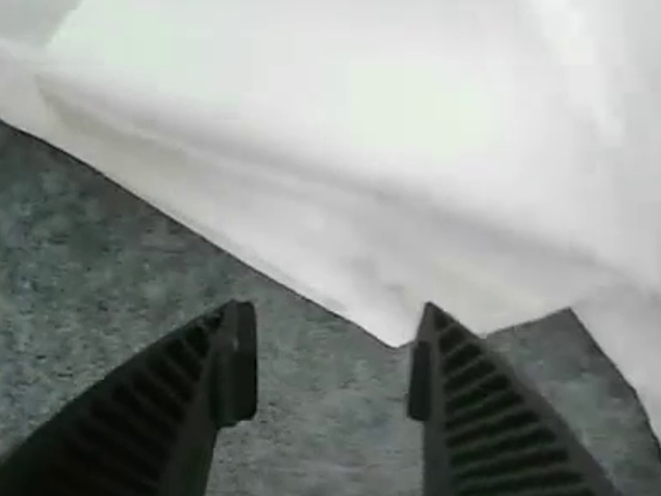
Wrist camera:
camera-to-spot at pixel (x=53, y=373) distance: 19.3 centimeters
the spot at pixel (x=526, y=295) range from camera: 17.9 centimeters
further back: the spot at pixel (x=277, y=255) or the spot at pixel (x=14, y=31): the spot at pixel (x=277, y=255)
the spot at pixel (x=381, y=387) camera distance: 19.6 centimeters
